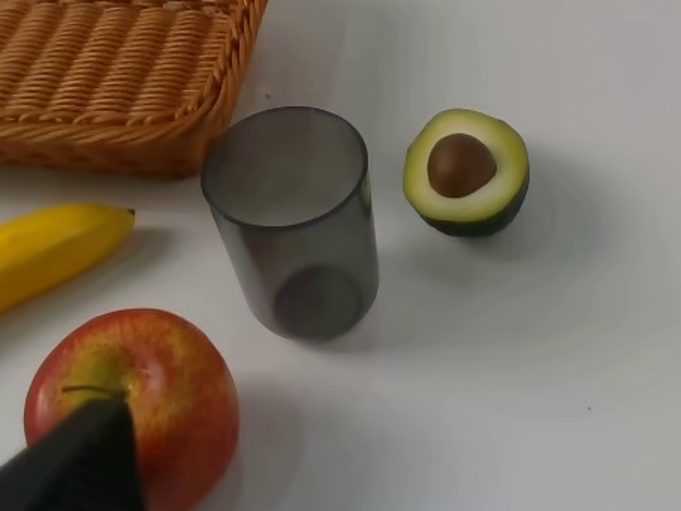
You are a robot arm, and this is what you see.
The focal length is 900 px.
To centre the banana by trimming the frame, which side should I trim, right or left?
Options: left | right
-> right
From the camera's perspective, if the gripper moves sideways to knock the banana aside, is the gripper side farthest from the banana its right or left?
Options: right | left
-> right
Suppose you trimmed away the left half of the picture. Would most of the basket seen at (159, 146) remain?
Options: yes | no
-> no
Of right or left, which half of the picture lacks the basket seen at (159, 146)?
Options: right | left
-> right
